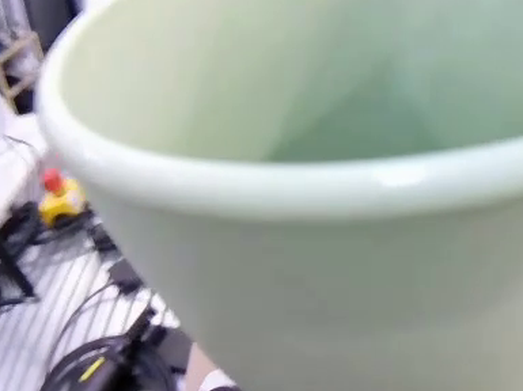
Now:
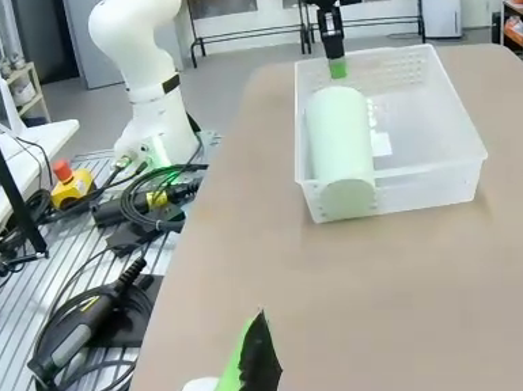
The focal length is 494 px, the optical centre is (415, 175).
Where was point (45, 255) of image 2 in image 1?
[33, 299]
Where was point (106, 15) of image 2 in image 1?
[98, 0]
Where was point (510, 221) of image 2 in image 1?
out of view
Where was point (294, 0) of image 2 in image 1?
out of view
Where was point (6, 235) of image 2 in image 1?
out of view
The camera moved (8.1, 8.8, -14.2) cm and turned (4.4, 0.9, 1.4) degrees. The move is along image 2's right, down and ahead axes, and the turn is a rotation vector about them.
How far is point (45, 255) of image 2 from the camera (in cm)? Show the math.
In image 1: (33, 299)
Lens distortion: too large to triangulate
Depth ≈ 61.9 cm
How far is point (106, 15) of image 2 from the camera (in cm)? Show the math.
In image 1: (98, 0)
Lens distortion: too large to triangulate
Depth ≈ 71.9 cm
